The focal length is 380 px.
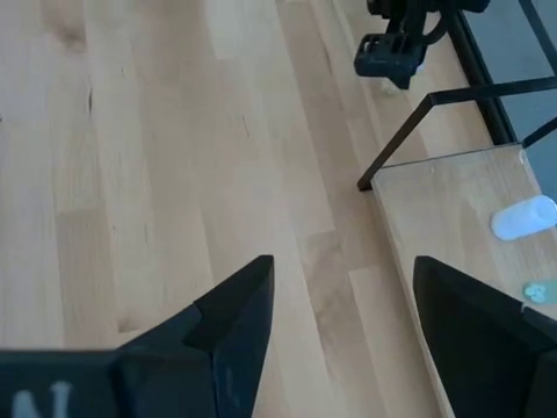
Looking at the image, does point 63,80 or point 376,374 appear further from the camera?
point 63,80

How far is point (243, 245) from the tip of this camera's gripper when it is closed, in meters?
0.303

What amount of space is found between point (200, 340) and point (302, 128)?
412 millimetres

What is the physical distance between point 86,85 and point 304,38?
0.882ft

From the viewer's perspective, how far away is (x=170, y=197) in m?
0.412

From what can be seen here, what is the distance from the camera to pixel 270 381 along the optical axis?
0.369 m

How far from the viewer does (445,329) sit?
0.277 ft

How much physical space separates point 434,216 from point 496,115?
19.6 cm

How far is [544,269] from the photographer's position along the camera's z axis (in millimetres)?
382

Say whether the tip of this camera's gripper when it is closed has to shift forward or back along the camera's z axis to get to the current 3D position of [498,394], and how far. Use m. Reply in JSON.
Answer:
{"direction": "back", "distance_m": 0.043}

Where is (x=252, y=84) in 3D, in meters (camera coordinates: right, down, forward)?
(-0.031, -0.152, 0.464)

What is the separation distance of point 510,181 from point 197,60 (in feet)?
1.289

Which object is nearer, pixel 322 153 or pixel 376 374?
pixel 376 374

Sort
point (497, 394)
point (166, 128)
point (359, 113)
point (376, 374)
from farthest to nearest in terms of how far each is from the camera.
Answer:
point (359, 113)
point (166, 128)
point (376, 374)
point (497, 394)

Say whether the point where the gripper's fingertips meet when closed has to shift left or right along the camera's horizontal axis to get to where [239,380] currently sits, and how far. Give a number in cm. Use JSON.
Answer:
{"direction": "left", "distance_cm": 2.6}

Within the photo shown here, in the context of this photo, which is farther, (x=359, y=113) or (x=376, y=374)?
(x=359, y=113)

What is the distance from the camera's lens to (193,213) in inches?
16.14

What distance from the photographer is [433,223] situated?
387 millimetres

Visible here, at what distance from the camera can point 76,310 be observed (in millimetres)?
371

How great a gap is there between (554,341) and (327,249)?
35.6cm

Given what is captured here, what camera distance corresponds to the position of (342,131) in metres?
0.458

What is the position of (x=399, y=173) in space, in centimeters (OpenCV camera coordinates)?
(13.1, -3.8, 40.0)

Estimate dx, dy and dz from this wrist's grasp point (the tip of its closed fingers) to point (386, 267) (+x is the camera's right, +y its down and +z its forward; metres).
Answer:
(0.102, 0.047, 0.306)

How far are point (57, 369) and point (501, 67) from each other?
1.981 m

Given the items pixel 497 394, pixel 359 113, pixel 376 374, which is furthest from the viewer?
pixel 359 113

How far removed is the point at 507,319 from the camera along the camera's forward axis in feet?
0.217

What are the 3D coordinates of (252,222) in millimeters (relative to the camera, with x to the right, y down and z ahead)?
(-27, 14, 414)
